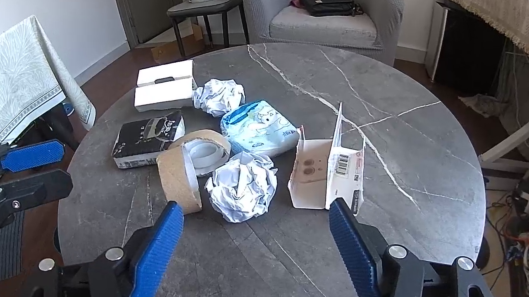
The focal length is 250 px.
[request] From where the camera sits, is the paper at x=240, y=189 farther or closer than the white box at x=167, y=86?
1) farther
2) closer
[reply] 2) closer
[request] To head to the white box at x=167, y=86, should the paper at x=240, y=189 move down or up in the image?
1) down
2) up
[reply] 2) up
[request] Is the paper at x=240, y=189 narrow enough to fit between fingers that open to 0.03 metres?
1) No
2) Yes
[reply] 1) No
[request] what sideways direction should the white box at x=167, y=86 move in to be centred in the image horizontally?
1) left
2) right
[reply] 2) right
